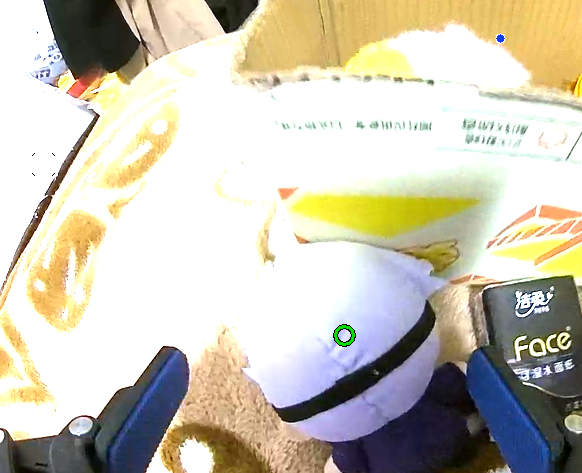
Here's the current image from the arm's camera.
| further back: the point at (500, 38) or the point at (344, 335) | the point at (500, 38) |
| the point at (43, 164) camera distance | 87.1 cm |
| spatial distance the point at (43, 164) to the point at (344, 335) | 112.0 cm |
